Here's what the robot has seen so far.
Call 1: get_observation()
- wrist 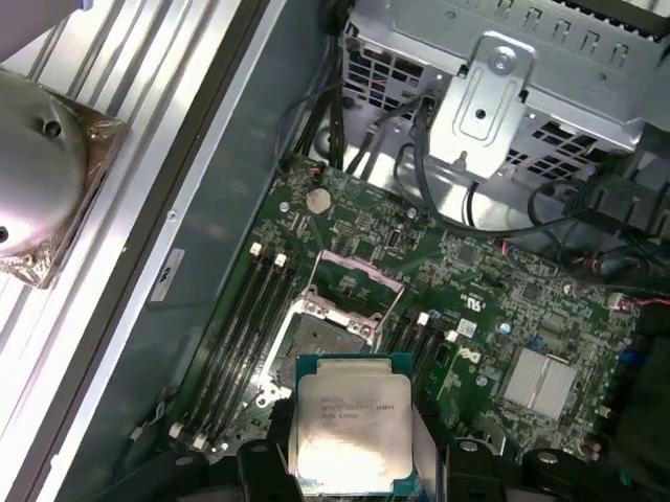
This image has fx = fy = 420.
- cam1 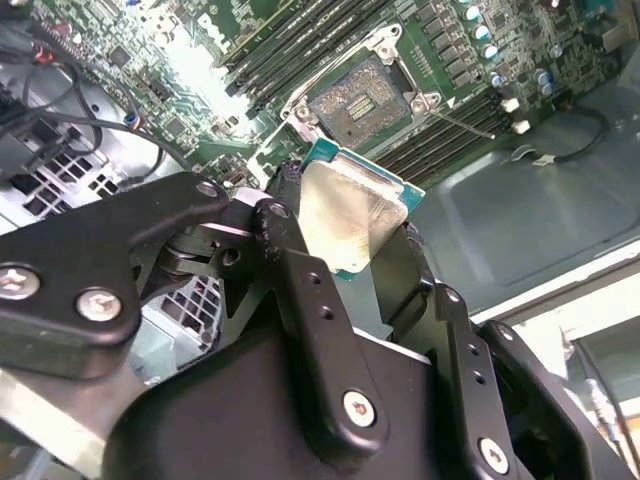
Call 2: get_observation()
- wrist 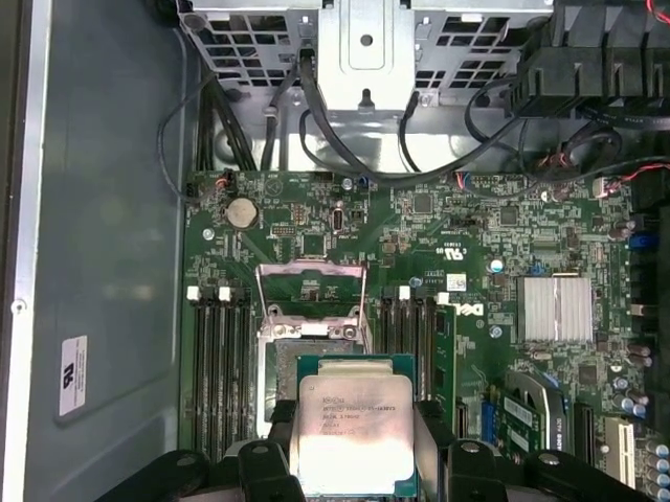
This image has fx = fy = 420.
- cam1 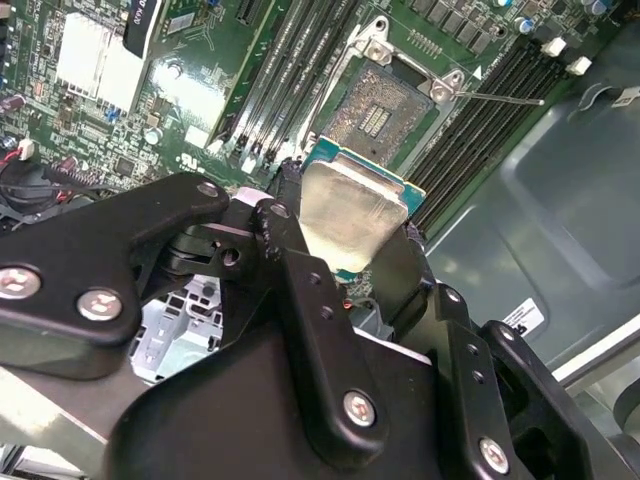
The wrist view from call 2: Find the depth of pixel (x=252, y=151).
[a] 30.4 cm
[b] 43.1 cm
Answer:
[a] 30.4 cm
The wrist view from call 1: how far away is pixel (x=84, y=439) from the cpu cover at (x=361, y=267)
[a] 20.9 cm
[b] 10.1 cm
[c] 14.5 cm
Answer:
[a] 20.9 cm
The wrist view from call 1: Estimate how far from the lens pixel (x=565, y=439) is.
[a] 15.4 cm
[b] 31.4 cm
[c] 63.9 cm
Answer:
[b] 31.4 cm
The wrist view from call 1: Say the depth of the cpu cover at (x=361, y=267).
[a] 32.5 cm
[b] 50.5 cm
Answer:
[a] 32.5 cm
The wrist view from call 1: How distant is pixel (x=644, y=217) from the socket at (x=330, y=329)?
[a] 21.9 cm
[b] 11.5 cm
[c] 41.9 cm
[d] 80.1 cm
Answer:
[a] 21.9 cm
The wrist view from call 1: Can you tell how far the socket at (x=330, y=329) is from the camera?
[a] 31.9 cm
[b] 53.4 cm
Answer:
[a] 31.9 cm
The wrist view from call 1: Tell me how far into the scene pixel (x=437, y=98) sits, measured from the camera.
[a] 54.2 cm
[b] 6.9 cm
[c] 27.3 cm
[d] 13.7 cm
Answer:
[c] 27.3 cm
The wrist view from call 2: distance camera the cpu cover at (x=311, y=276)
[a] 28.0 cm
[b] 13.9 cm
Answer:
[a] 28.0 cm
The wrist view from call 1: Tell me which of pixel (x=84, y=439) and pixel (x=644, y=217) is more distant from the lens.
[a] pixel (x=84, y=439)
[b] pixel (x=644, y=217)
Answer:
[b] pixel (x=644, y=217)
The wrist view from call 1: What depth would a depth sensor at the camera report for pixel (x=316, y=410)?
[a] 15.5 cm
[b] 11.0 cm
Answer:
[a] 15.5 cm
